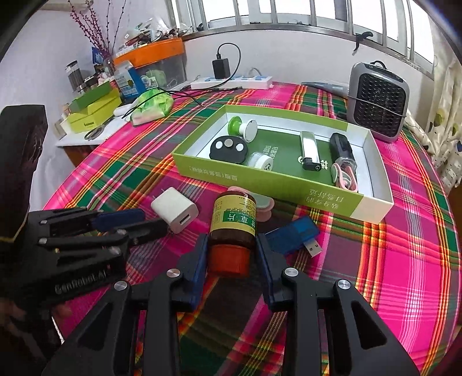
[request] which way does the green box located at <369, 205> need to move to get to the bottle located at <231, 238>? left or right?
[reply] Left
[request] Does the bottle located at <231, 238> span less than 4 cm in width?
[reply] Yep
